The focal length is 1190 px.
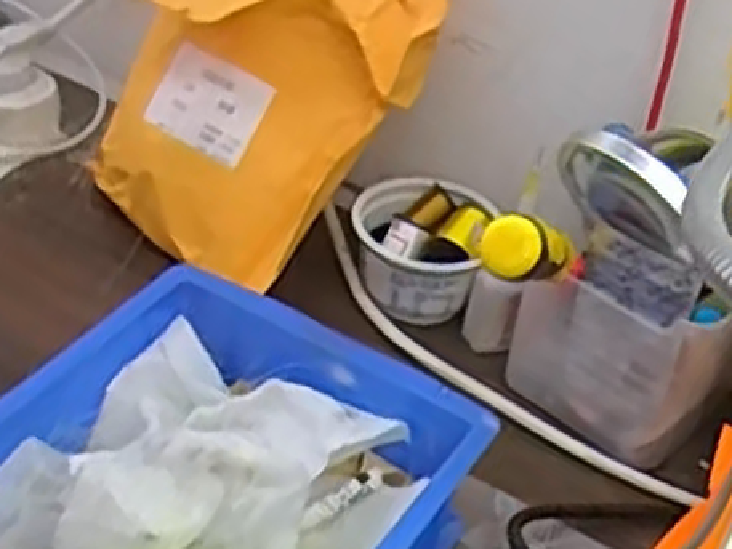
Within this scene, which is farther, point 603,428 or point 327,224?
point 327,224

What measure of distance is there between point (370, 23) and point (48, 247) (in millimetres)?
230

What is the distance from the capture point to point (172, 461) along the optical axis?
0.487 metres

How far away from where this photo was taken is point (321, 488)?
21.27 inches

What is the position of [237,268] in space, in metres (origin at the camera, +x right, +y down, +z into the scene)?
(-0.071, -0.003, 0.664)

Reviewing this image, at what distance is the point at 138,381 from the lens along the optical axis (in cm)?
54.8

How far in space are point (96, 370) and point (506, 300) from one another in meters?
0.221

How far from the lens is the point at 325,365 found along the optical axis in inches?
21.62

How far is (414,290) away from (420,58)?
0.407 feet

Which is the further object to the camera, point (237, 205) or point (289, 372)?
point (237, 205)

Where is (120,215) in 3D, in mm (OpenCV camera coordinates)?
(-147, -35, 719)

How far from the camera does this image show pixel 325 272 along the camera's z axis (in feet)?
2.257

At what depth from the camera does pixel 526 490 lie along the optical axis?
58.9 cm

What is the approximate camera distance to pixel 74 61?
0.801 m

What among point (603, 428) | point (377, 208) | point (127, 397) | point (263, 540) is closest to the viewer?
point (263, 540)

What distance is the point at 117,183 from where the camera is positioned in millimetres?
701

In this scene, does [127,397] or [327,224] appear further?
[327,224]

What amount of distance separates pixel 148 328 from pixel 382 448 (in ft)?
0.405

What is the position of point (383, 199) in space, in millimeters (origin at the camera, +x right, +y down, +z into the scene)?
(10, -43, 681)

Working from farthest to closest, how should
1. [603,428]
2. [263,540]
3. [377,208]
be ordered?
[377,208] → [603,428] → [263,540]

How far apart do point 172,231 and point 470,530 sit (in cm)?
24.6

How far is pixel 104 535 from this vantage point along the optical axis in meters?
0.450

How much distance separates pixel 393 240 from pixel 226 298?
11.8 centimetres
